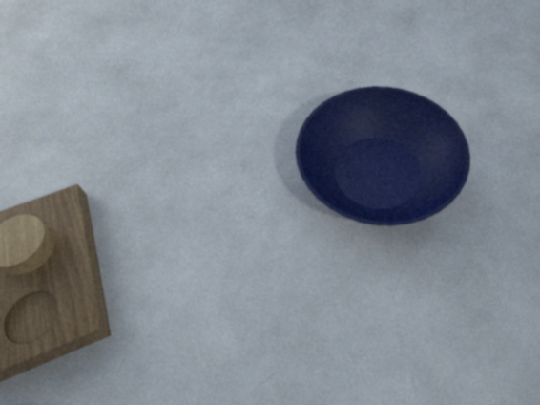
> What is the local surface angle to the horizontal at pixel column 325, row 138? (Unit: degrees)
46
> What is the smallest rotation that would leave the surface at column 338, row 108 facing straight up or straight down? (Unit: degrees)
59
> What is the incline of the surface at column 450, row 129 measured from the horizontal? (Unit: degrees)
62
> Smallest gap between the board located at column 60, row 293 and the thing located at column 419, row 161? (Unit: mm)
162
